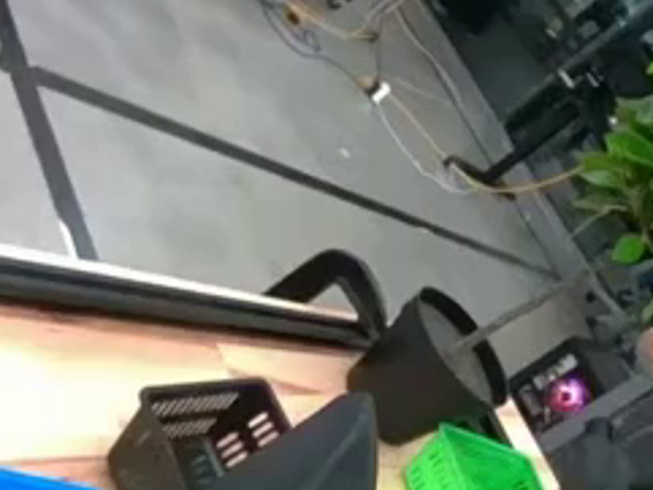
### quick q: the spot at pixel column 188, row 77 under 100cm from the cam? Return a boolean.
False

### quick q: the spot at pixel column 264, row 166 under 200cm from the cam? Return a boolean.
False

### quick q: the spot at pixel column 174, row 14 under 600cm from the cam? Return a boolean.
True

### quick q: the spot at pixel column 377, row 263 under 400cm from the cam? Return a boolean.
True

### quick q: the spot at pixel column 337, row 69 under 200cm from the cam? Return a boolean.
False

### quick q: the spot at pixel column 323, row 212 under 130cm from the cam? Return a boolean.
False

